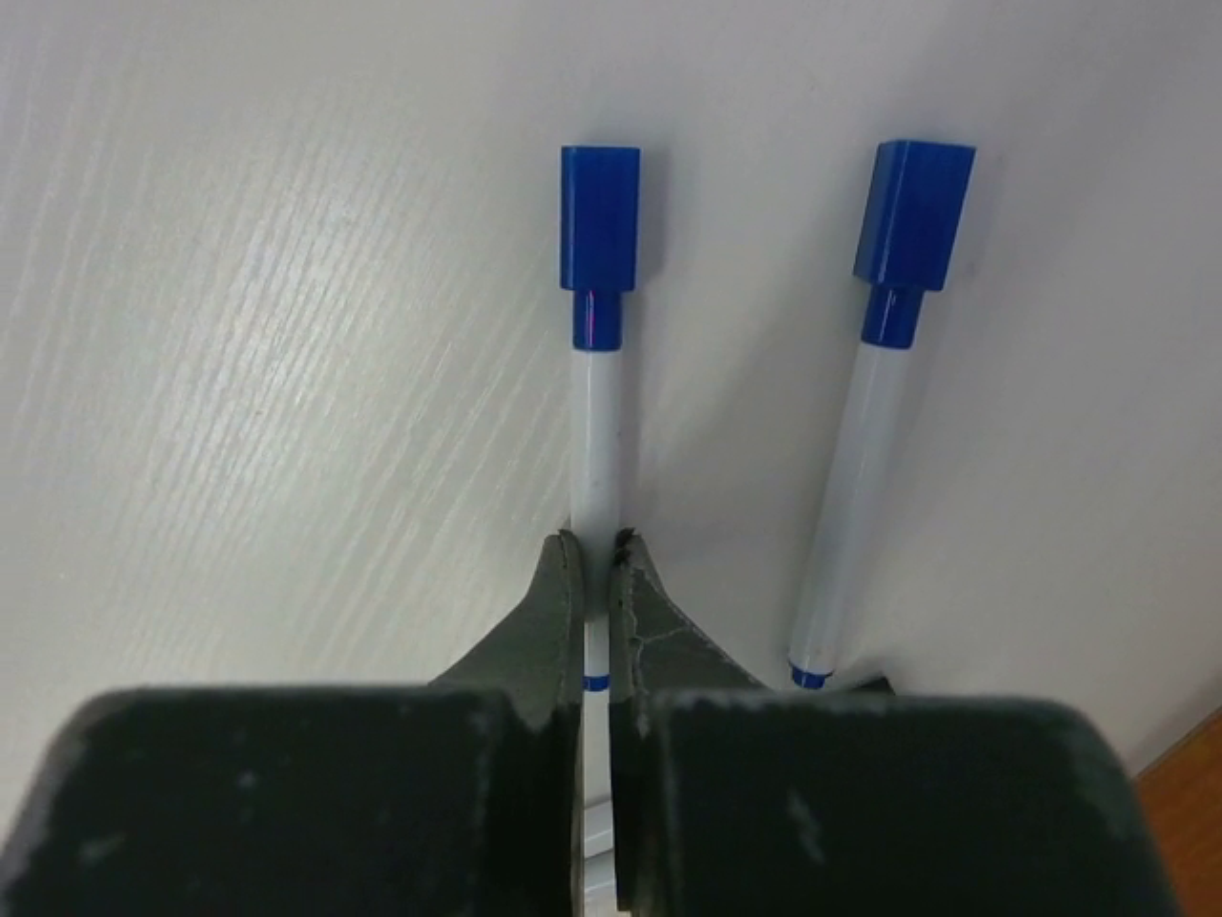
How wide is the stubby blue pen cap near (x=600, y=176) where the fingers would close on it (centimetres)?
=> About 1.2 centimetres.
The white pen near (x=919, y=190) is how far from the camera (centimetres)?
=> About 12.1 centimetres.
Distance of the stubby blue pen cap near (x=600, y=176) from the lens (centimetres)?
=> About 11.7 centimetres.
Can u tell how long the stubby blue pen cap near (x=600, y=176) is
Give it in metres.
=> About 0.022 metres.
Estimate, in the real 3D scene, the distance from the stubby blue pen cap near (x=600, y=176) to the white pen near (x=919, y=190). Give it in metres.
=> About 0.052 metres.
